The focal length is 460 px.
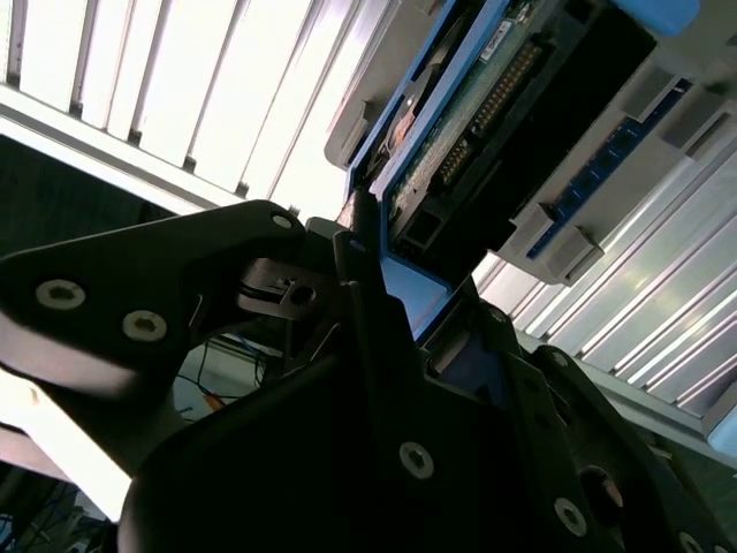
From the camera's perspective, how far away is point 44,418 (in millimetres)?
69

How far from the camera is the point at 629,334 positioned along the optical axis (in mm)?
385

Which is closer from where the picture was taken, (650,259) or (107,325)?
(107,325)

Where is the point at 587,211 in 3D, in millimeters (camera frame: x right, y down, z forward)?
(154, -43, 316)

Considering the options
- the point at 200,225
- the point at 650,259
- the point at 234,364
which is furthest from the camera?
the point at 234,364

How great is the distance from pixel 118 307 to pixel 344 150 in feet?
0.79

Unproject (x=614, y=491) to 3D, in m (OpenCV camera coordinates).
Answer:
(0.053, 0.047, 0.097)

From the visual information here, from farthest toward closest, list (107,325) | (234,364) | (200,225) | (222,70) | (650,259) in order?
(234,364), (650,259), (222,70), (200,225), (107,325)

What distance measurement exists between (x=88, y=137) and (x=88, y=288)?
0.30 meters

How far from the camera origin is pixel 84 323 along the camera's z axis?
0.219 feet

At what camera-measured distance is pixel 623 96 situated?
0.909 ft

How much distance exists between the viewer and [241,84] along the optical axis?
0.953ft

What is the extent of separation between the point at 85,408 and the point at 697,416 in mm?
528

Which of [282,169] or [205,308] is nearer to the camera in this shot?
[205,308]

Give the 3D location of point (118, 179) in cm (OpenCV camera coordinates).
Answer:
(-17.9, -6.7, 32.6)

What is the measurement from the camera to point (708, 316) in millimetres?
372

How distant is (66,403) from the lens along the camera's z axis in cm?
6.7

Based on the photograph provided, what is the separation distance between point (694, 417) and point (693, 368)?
6.8 centimetres

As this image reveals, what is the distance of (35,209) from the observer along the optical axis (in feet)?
4.05

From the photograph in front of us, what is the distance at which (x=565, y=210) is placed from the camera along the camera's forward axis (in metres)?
0.30

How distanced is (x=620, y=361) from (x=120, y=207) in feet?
4.03

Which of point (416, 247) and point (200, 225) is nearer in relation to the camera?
point (200, 225)

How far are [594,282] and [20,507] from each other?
1.97 m
